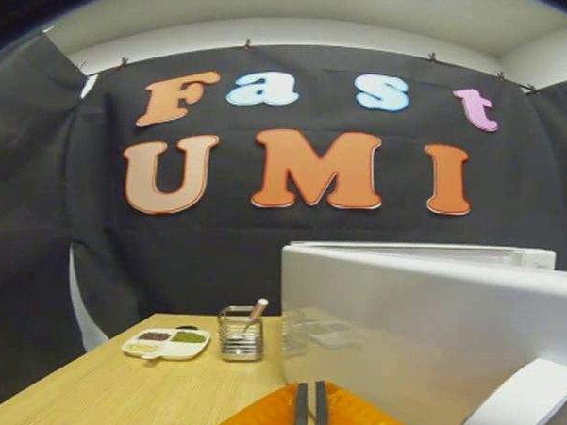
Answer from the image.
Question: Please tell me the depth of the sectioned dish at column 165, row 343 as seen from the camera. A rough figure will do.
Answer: 21 inches.

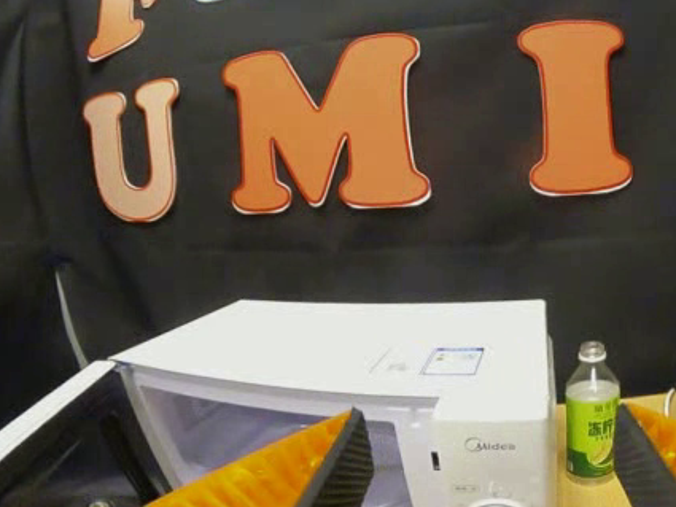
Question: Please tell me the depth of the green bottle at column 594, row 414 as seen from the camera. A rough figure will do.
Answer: 18 inches.

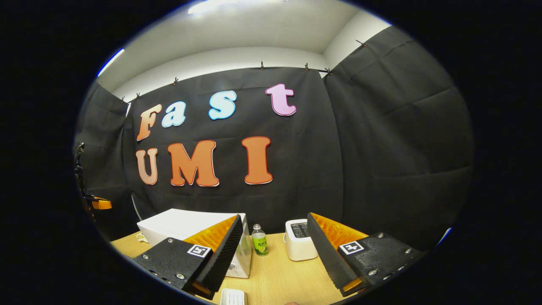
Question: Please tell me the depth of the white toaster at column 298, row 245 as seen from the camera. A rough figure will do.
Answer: 15 inches.

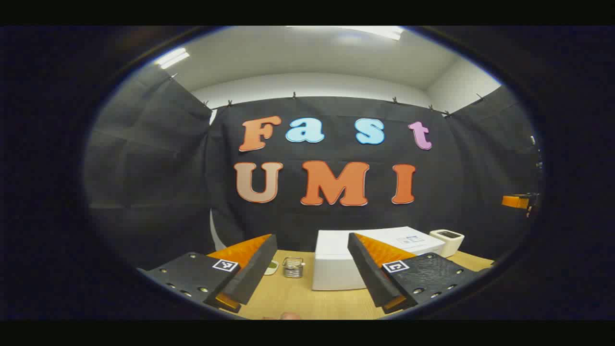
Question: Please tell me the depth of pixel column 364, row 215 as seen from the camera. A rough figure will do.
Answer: 30 inches.

